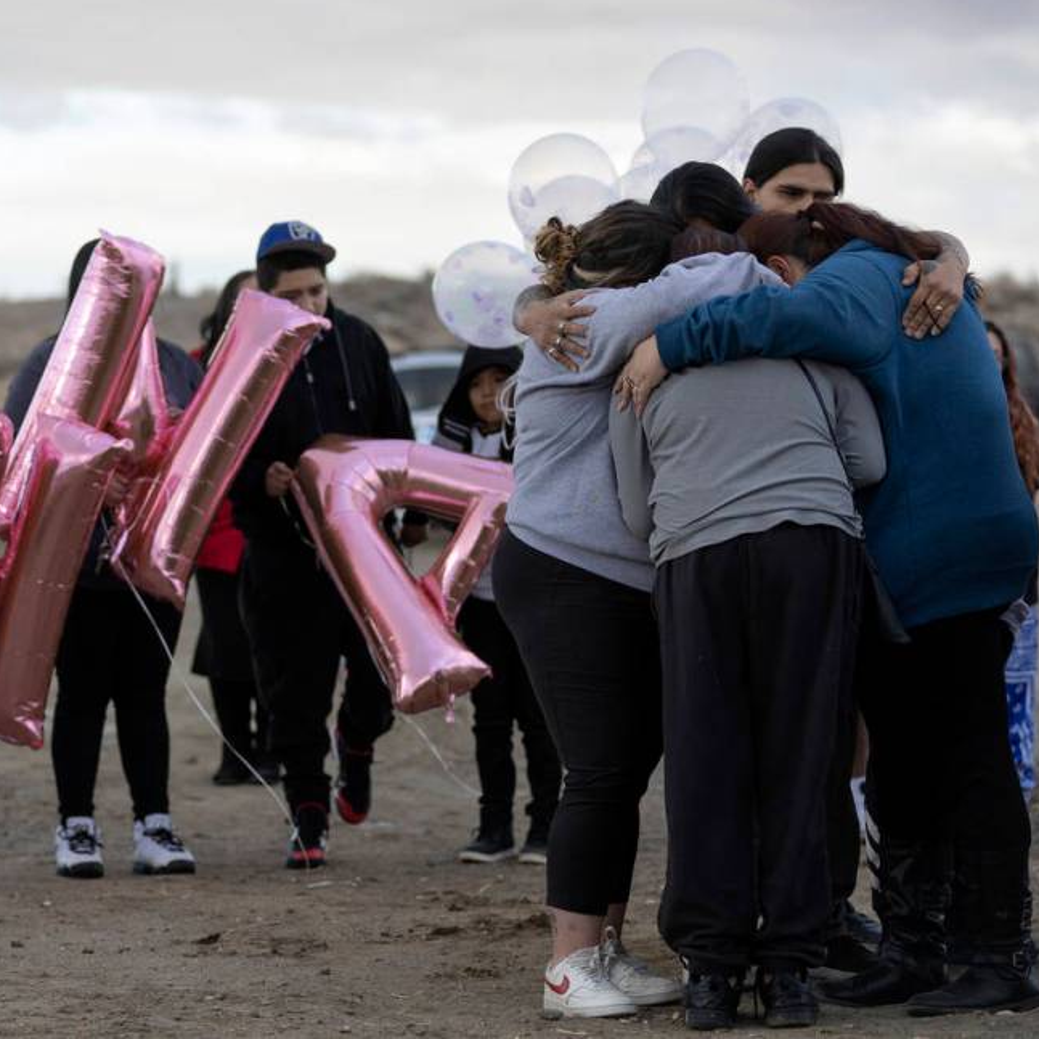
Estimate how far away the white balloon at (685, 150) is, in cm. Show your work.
Endpoints: (635, 168), (724, 143)
Actual size ≈ 30.4 cm
Apparent size = √((724 - 635)² + (168 - 143)²) = 92 px
Focal length ≈ 4550 px
Depth = focal length × actual size / apparent size = 4550 × 30.4 / 92 = 1503.5 cm
